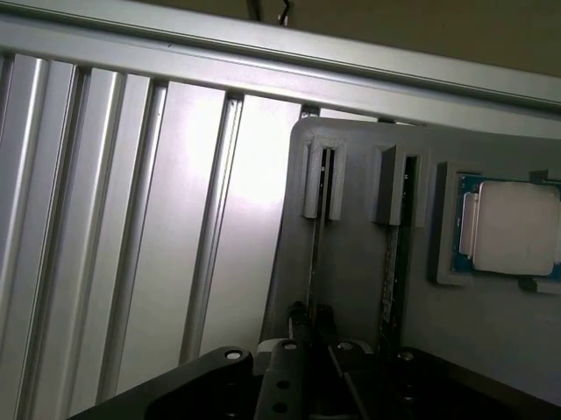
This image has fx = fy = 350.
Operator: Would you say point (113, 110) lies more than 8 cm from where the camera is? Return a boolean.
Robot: True
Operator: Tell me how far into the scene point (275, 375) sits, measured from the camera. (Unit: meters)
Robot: Around 0.087 m
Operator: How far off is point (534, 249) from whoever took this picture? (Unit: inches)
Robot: Around 6.1 in
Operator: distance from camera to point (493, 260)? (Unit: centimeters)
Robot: Around 15.4 cm
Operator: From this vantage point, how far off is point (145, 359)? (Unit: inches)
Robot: Around 6.9 in
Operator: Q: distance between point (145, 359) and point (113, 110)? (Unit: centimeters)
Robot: Around 12.8 cm
